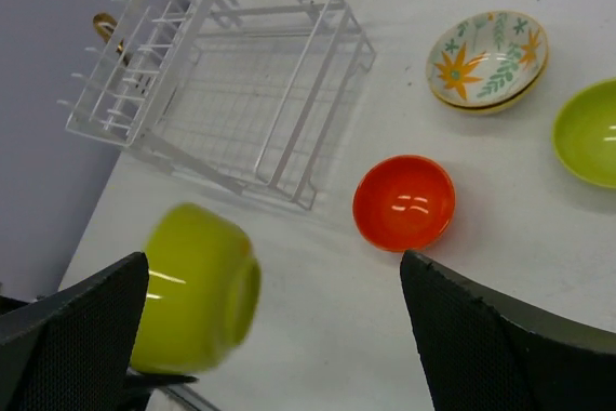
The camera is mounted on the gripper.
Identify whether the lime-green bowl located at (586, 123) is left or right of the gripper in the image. Right, that's it.
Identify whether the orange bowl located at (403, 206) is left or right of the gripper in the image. Right, that's it.
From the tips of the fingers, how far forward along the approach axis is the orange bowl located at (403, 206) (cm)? Around 22.3 centimetres to go.
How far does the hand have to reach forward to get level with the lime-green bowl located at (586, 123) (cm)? Still 23.5 centimetres.
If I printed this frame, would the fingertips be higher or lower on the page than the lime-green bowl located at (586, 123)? The fingertips are lower in the frame.
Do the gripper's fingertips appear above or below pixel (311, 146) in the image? The gripper's fingertips appear below pixel (311, 146) in the image.
